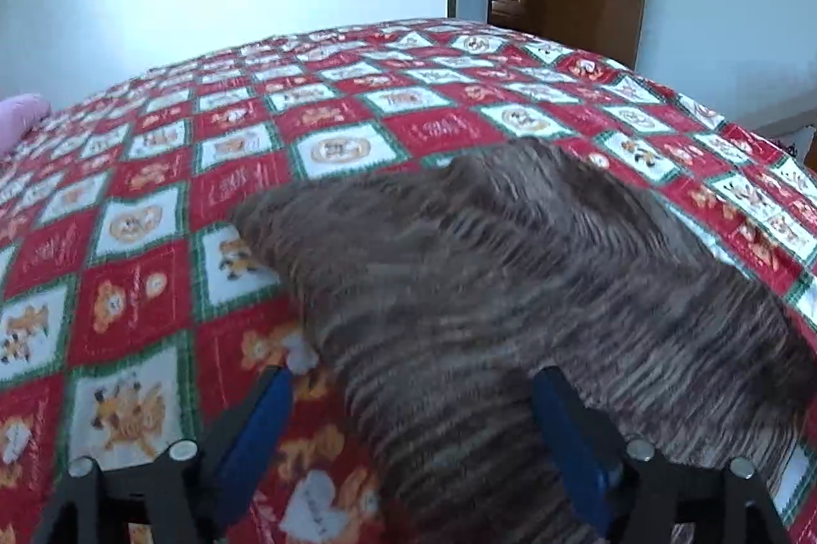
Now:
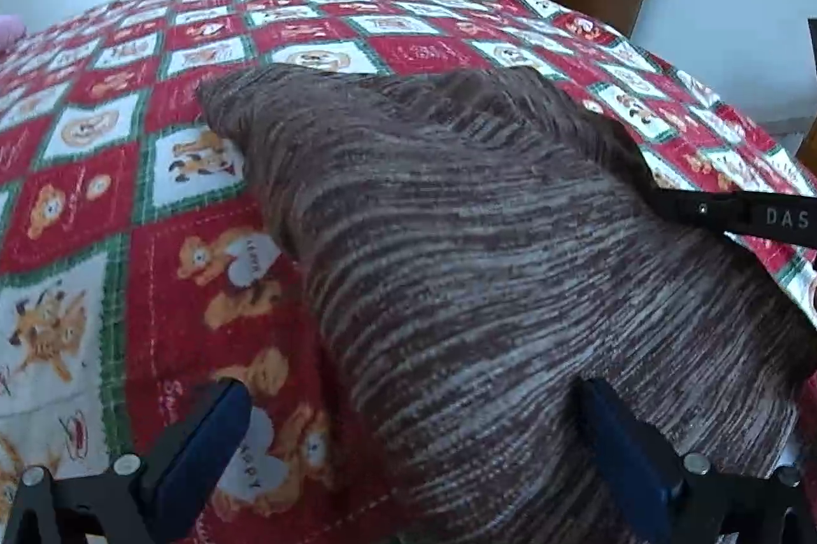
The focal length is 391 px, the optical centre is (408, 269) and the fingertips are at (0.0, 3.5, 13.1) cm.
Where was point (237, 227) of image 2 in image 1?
[289, 321]
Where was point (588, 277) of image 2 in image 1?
[567, 352]
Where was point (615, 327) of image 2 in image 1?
[605, 387]
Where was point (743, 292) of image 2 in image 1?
[746, 339]
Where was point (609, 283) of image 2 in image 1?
[595, 350]
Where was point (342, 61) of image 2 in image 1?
[363, 148]
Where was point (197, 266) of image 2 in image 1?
[258, 357]
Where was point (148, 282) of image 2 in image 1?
[216, 373]
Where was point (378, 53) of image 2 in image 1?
[395, 134]
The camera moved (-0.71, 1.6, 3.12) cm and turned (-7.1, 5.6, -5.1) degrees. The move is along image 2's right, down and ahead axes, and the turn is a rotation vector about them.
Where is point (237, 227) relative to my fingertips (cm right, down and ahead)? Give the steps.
Match in image 1: (289, 321)
Lens distortion: too large to triangulate
Depth ≈ 16.3 cm
Right of the camera ≈ -7.7 cm
Down from the camera ≈ -1.9 cm
From the fingertips = (right, down, depth) - fingertips = (-7.7, -1.9, 16.3) - (0.0, 3.5, 13.1) = (-7.7, -5.4, 3.2) cm
Is that point where the fingertips would close? no
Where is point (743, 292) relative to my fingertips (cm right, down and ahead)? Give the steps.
Match in image 1: (746, 339)
Lens distortion: too large to triangulate
Depth ≈ 13.3 cm
Right of the camera ≈ 15.8 cm
Down from the camera ≈ 1.1 cm
From the fingertips = (right, down, depth) - fingertips = (15.8, 1.1, 13.3) - (0.0, 3.5, 13.1) = (15.8, -2.4, 0.2) cm
Is that point where the fingertips would close? no
